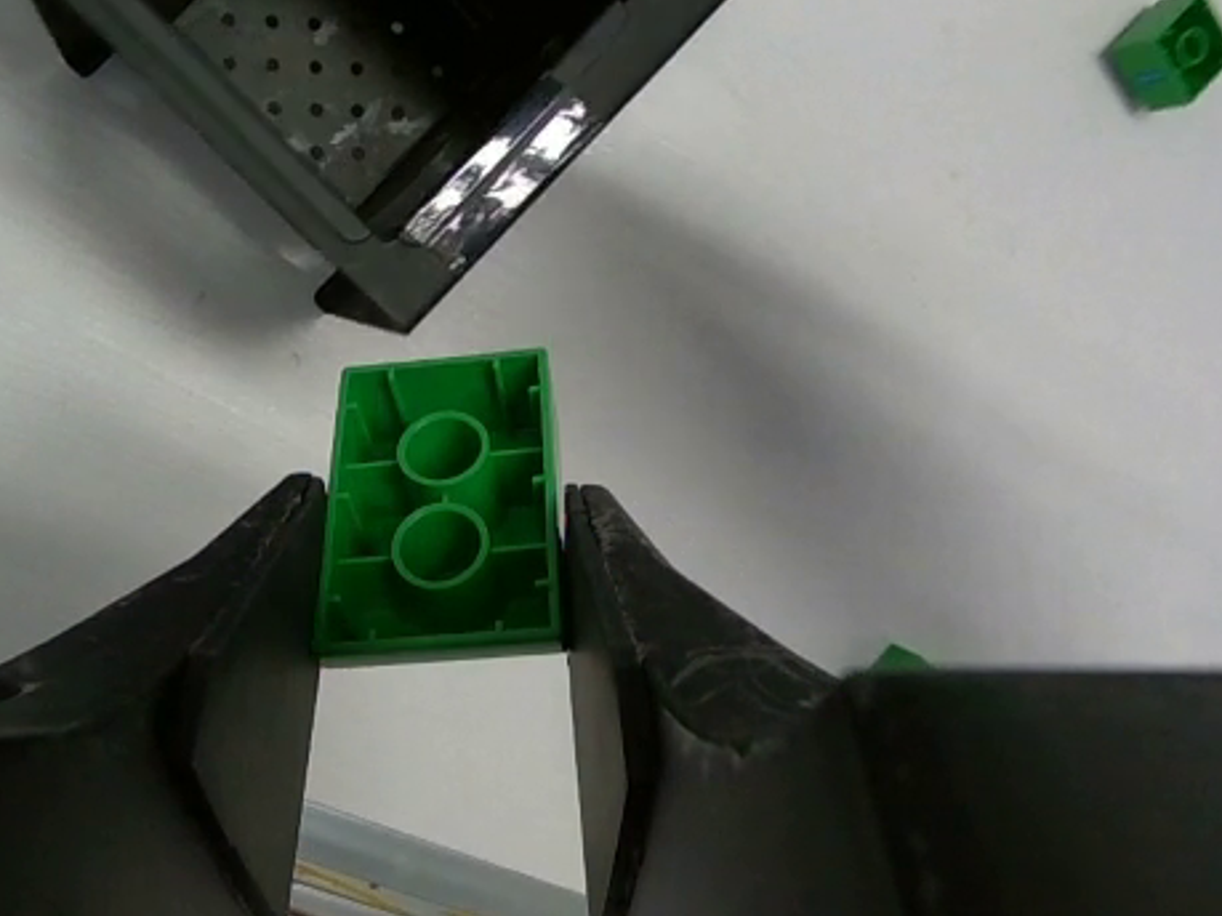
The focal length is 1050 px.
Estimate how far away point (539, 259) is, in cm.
35.6
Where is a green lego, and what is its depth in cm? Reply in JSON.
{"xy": [1172, 51], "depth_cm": 39.7}
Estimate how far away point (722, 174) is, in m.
0.371
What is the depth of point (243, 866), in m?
0.093
